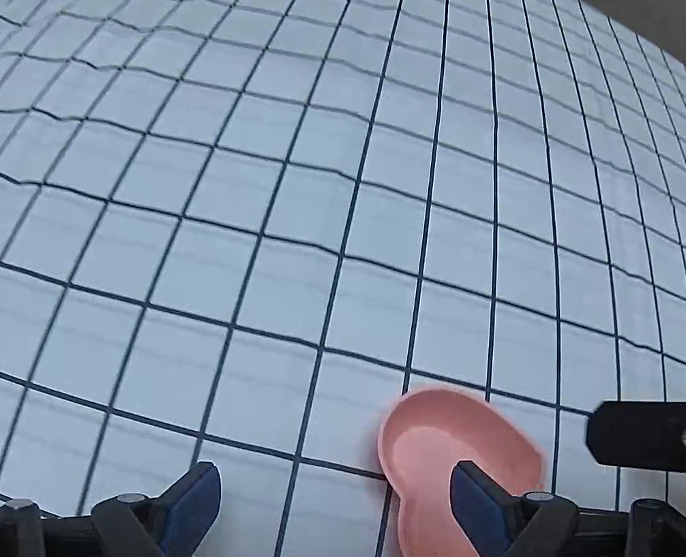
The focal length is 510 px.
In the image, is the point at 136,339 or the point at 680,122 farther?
the point at 680,122

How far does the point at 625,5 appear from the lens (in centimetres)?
98.8

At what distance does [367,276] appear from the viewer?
0.765 ft

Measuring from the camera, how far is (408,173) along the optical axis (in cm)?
27.1

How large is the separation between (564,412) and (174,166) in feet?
0.735

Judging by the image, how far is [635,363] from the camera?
0.244 metres

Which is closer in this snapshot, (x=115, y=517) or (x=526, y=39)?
(x=115, y=517)

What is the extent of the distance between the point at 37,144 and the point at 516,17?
39.8 centimetres

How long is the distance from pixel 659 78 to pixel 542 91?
213 millimetres

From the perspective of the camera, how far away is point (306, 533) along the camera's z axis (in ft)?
0.566

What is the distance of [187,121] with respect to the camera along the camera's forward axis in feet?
0.849

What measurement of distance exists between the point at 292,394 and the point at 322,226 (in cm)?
8.4

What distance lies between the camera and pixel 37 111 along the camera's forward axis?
9.60 inches

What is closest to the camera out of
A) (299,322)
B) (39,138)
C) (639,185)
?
(299,322)

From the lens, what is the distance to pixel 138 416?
18.1 cm

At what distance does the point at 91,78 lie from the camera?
0.263 meters

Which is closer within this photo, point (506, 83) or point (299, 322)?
point (299, 322)

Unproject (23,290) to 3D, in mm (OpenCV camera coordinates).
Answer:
(-140, 1, 194)

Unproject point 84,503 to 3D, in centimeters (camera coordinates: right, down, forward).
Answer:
(-9.7, 8.1, 15.9)

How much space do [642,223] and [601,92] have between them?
5.64 inches

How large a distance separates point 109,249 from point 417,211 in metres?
0.151

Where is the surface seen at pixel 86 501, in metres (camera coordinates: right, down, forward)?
(-0.097, 0.080, 0.160)

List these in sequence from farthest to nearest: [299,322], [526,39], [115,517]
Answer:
[526,39]
[299,322]
[115,517]
